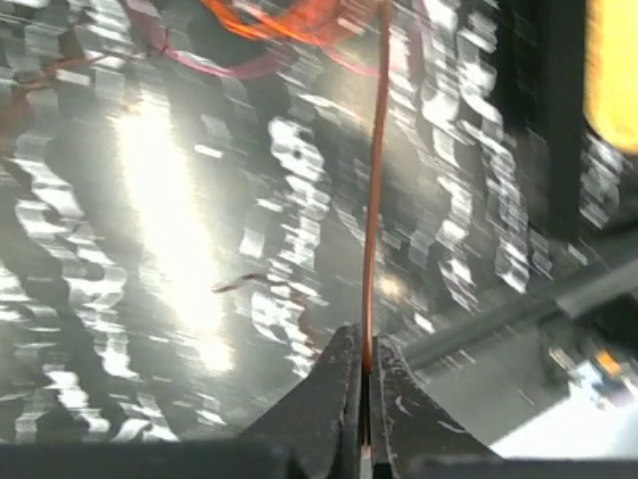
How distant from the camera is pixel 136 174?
16.07 inches

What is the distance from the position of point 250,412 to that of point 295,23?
0.288 meters

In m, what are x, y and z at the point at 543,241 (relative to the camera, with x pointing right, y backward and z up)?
(0.216, -0.581, -0.001)

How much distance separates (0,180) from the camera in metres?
0.376

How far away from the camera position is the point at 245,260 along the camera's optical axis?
0.453 metres

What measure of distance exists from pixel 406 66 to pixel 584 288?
0.313 meters

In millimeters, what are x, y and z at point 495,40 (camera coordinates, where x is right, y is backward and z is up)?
(147, -508, 165)

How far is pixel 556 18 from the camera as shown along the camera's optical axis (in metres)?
0.479

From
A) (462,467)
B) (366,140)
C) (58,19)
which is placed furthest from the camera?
(366,140)

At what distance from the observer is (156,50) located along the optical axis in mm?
398

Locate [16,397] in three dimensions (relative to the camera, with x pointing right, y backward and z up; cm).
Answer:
(-19.0, -40.5, -10.0)

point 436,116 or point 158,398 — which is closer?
point 158,398

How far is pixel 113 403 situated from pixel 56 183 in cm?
15.3

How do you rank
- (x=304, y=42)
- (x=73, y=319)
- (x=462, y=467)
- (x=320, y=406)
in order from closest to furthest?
(x=462, y=467) < (x=320, y=406) < (x=73, y=319) < (x=304, y=42)

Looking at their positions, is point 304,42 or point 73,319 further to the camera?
point 304,42

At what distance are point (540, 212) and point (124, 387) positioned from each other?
386 mm

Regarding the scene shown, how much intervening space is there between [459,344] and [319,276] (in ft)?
0.545

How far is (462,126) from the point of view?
0.511 meters

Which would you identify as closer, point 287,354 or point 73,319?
point 73,319

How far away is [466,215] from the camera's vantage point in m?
0.533

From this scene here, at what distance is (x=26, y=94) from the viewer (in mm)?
373

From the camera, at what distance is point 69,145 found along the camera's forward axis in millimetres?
388

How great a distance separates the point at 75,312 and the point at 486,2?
1.263ft
